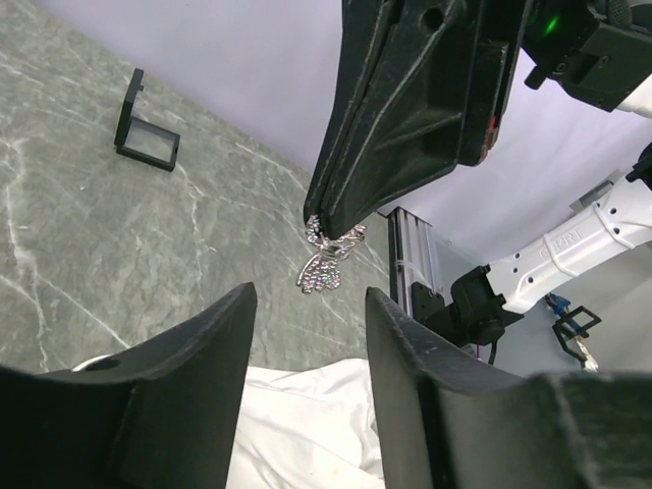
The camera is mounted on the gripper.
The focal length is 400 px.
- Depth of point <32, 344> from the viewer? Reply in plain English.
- Seen from the camera, point <32, 344> lies at a depth of 320 millimeters.
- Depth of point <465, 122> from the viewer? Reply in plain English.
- Seen from the camera, point <465, 122> lies at a depth of 167 millimeters.
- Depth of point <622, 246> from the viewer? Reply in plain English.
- Seen from the camera, point <622, 246> lies at a depth of 425 millimeters.
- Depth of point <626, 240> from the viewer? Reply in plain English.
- Seen from the camera, point <626, 240> lies at a depth of 418 millimeters.
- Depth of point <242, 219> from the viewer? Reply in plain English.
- Seen from the camera, point <242, 219> lies at a depth of 541 millimeters.
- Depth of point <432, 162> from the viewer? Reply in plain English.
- Seen from the camera, point <432, 162> lies at a depth of 173 millimeters.
